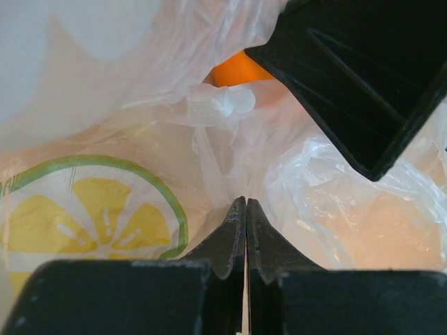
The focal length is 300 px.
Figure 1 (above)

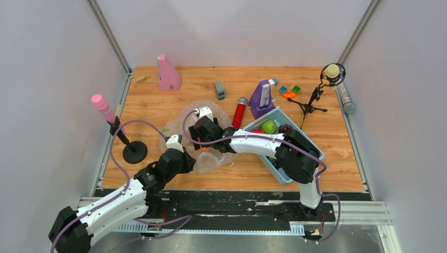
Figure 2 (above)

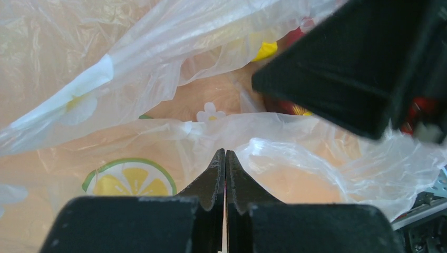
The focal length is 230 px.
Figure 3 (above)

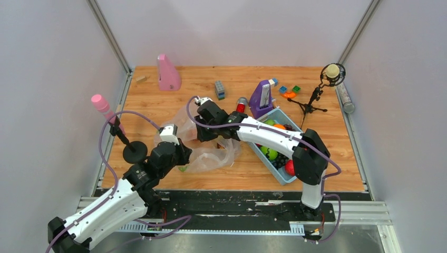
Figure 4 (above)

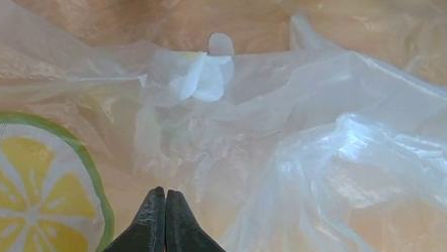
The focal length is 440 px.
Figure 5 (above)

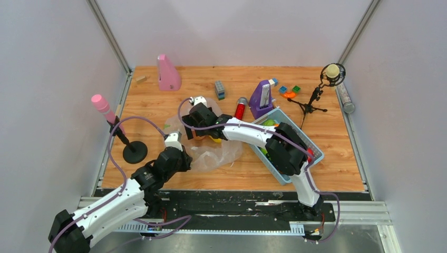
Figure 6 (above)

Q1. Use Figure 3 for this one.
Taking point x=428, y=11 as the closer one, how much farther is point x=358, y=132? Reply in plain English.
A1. How much farther point x=358, y=132 is than point x=428, y=11 from the camera: 30 millimetres.

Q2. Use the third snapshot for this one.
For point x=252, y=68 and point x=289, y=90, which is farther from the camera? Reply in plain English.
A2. Between point x=252, y=68 and point x=289, y=90, the one lying at greater depth is point x=252, y=68.

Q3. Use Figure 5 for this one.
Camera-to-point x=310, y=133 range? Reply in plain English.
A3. Point x=310, y=133 has a depth from the camera of 243 millimetres.

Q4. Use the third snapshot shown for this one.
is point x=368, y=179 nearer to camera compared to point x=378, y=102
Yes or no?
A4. no

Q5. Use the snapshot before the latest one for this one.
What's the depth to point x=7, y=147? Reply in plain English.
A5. The photo places point x=7, y=147 at a depth of 166 millimetres.

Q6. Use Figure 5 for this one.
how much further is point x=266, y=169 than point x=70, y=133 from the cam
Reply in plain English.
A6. Behind point x=70, y=133, at a greater camera distance, sits point x=266, y=169, by 43 millimetres.

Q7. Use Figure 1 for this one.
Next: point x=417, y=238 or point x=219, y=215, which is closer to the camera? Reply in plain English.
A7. Looking at point x=417, y=238 and point x=219, y=215, what sits nearer the lens is point x=219, y=215.

